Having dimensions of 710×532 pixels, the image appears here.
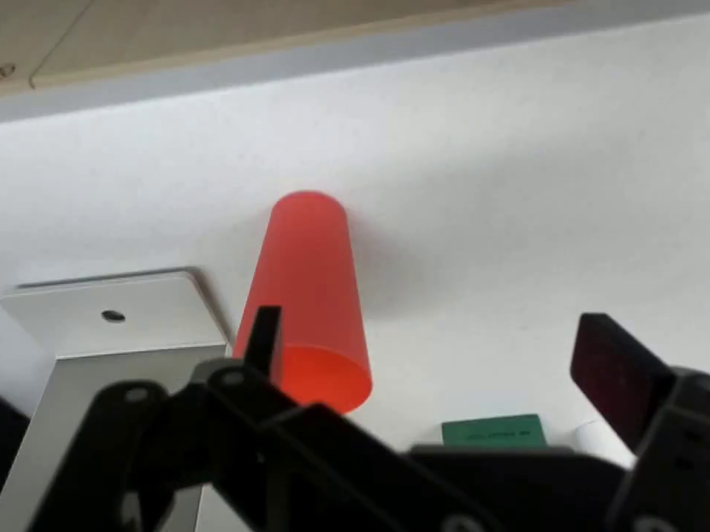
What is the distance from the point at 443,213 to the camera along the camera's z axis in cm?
41.9

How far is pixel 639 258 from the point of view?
0.458 metres

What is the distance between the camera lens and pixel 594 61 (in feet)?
1.090

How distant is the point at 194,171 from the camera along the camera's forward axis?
0.386 m

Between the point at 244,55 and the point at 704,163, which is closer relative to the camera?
the point at 244,55

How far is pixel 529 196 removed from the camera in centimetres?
40.8

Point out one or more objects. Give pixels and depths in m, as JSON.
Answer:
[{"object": "cup", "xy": [313, 273], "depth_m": 0.324}, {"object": "dispenser tray", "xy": [75, 310], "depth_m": 0.468}]

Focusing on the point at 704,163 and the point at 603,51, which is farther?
the point at 704,163

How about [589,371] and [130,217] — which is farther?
[130,217]

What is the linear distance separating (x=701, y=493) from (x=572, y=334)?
0.486 m

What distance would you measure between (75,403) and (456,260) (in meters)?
0.369

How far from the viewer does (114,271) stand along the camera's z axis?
1.517 ft

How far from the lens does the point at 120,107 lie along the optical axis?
348 millimetres

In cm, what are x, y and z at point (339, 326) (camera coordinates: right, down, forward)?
(-0.9, 3.4, 30.2)

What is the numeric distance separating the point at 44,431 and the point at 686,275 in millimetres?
577

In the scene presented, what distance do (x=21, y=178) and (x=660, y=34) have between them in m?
0.431

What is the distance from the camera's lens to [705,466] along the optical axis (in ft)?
0.284

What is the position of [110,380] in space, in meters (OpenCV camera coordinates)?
(-0.230, 0.108, 0.500)
